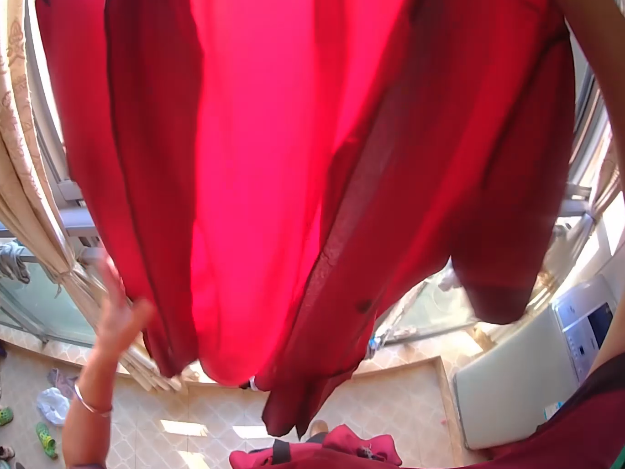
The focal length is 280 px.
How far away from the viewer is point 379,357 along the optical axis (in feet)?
4.366

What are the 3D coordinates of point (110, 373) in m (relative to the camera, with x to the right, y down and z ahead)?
(-0.236, 0.173, 0.241)

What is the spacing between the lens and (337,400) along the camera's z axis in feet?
4.101

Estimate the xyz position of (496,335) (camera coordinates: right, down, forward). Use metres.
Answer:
(1.025, 0.554, 1.224)

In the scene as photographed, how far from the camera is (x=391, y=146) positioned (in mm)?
163

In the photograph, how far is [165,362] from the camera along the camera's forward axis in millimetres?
354

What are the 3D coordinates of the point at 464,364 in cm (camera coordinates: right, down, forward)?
(90.8, 75.8, 134.8)

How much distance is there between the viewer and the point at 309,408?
33.4 cm

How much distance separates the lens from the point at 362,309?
0.235 meters

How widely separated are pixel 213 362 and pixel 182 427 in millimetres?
1085

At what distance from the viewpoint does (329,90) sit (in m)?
0.156

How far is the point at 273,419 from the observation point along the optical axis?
344 mm

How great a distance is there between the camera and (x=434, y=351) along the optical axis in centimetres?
136.9
